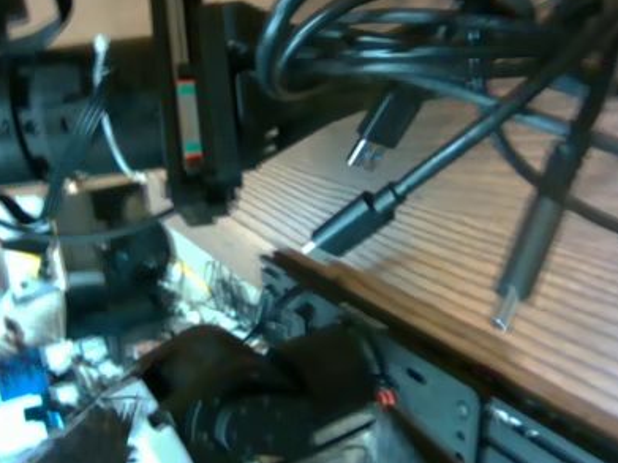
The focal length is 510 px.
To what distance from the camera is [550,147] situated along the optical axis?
247 millimetres

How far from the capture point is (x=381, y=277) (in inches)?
14.43

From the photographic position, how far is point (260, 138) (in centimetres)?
20.1

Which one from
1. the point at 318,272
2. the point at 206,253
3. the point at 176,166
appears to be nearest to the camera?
the point at 176,166

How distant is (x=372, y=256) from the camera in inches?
14.55

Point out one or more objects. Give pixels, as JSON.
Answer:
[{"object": "cables", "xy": [470, 45]}]

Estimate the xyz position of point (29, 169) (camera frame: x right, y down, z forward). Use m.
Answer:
(-0.113, -0.025, 0.196)

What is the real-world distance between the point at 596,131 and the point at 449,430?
0.18m

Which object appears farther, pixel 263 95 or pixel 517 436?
pixel 517 436

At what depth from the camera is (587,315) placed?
0.820 ft

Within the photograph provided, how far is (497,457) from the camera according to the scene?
292 millimetres

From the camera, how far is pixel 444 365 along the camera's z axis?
12.04 inches

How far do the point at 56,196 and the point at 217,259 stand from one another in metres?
0.42

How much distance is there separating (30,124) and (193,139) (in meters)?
0.07

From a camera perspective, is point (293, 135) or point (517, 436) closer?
point (293, 135)

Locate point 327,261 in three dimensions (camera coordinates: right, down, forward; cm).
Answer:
(1.4, 2.4, 41.9)

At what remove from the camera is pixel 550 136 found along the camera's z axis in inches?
9.62

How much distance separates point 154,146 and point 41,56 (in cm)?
5.5
